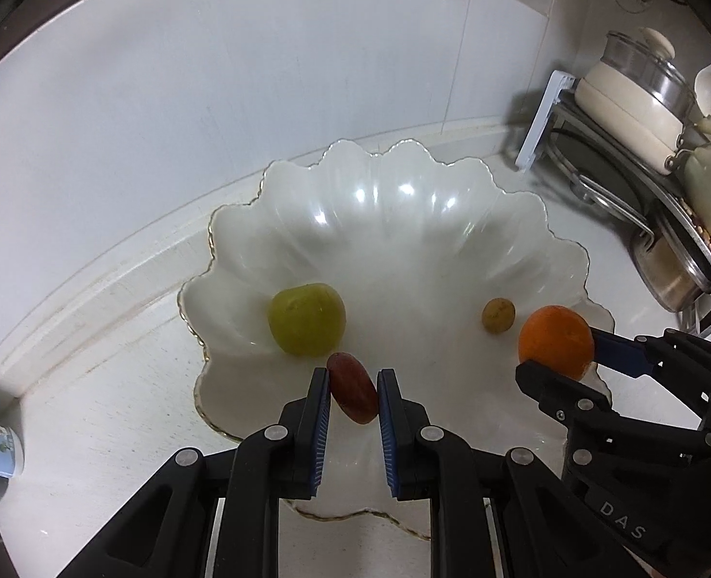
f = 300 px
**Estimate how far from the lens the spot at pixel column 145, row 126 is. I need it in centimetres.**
Looking through the camera, the spot at pixel column 145, row 126 is about 13.5 cm away.

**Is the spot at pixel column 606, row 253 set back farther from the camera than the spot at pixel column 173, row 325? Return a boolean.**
True

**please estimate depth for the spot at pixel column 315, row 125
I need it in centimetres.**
From where the picture was taken, the spot at pixel column 315, row 125 is about 22.0 cm away.

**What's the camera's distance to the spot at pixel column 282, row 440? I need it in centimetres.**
Relative to the camera, the spot at pixel column 282, row 440 sits at a depth of 7.3 cm.

